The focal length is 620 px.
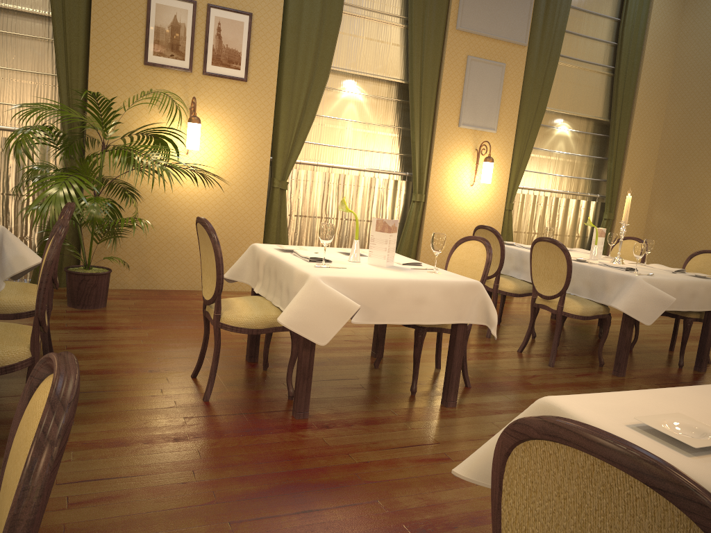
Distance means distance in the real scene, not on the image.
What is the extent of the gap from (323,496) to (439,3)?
18.4ft

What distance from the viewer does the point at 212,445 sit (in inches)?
108

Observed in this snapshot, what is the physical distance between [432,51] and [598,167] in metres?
3.03

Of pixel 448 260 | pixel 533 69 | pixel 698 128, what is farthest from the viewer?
pixel 698 128

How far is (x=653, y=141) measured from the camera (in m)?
8.15

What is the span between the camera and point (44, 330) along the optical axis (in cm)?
245

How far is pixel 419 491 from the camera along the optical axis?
254 cm

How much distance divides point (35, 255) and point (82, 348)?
2.16ft

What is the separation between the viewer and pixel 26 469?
71 centimetres

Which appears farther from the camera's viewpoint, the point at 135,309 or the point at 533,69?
the point at 533,69

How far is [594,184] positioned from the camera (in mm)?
8148

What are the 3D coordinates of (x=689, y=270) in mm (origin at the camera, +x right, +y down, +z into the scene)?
(2940, 34, 5427)

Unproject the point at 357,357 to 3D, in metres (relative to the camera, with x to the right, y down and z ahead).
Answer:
(0.01, 0.64, 4.33)

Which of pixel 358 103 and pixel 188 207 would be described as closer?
pixel 188 207

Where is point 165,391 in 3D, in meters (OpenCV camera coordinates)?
(-1.03, 0.67, 3.33)

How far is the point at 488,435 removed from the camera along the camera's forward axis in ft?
10.5

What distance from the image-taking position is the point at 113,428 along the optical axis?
281 cm

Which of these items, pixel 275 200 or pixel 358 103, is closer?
pixel 275 200

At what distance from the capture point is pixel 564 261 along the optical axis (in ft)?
14.8

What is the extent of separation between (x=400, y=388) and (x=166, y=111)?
11.2 ft

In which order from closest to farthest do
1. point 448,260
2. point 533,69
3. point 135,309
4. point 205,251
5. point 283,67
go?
point 205,251 → point 448,260 → point 135,309 → point 283,67 → point 533,69

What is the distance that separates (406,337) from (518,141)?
3.38 meters

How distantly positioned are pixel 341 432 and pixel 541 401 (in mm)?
1658
